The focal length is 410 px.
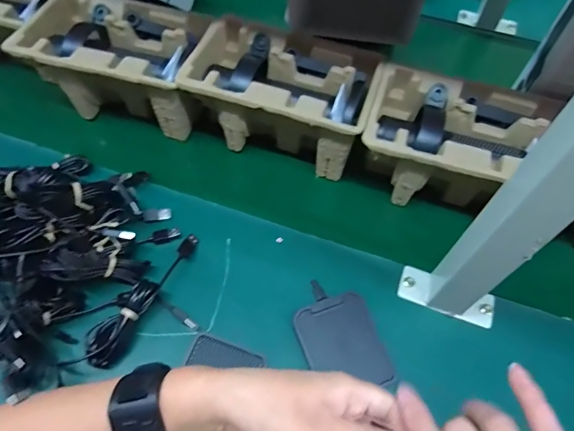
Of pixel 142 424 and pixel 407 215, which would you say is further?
pixel 407 215

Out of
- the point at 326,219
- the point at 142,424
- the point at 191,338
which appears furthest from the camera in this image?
the point at 326,219

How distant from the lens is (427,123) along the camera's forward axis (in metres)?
0.454

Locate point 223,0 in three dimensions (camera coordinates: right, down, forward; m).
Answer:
(-0.119, -0.402, 0.760)

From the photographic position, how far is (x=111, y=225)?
0.440 m

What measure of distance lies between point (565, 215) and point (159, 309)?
0.364 meters

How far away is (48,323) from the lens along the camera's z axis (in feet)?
1.298

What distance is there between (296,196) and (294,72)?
18.2 cm

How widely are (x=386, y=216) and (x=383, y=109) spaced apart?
13.8 cm

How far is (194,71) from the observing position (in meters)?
0.485

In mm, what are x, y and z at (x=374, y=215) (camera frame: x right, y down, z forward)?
(118, 1, 547)

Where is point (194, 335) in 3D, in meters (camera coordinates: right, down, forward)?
(-0.093, 0.121, 0.410)

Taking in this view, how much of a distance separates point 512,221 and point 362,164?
270mm

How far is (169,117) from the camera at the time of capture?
0.532m

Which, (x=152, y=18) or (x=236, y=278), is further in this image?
(x=152, y=18)

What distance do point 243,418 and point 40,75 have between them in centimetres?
60.4

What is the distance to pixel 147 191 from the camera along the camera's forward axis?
50.6cm

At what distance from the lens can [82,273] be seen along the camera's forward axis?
1.331 feet

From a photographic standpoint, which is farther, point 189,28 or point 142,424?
point 189,28

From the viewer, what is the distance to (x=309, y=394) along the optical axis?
0.789ft

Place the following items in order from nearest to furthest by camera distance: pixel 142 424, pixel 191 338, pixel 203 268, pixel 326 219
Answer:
1. pixel 142 424
2. pixel 191 338
3. pixel 203 268
4. pixel 326 219

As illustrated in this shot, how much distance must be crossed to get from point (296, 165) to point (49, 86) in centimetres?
40.8

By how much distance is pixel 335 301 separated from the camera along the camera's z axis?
0.424 m
